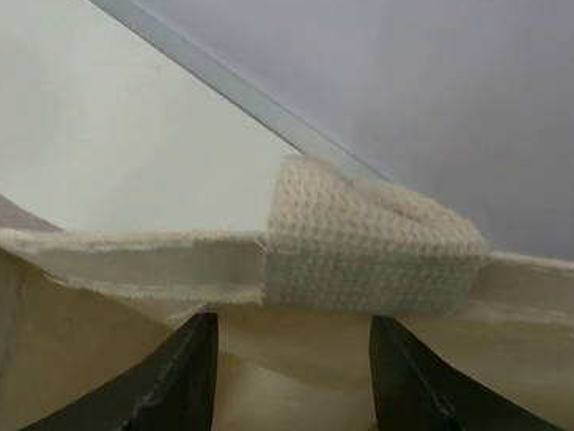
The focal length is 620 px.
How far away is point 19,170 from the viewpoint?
47.4 centimetres

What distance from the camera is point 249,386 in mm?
390

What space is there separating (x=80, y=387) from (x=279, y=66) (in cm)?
32.0

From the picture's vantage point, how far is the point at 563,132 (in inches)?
11.89

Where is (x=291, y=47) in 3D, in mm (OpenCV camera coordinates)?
(3, -111, 415)

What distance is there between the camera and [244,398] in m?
0.39

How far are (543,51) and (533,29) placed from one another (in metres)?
0.01

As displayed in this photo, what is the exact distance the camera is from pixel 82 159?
0.48 m

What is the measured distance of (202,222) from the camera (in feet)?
1.49

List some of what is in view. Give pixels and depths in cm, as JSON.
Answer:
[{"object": "stitched handle strap", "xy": [373, 250], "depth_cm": 12.3}]

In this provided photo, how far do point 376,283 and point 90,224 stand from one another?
36.6 cm

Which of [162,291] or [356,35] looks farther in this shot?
[356,35]

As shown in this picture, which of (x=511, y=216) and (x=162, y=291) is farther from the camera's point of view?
(x=511, y=216)

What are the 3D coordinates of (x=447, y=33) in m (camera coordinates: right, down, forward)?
(0.078, -0.088, 0.304)

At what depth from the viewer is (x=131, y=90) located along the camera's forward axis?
1.640 feet

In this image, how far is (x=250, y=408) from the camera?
1.262 ft

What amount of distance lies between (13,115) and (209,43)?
166 millimetres

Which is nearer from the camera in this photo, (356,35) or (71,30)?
(356,35)
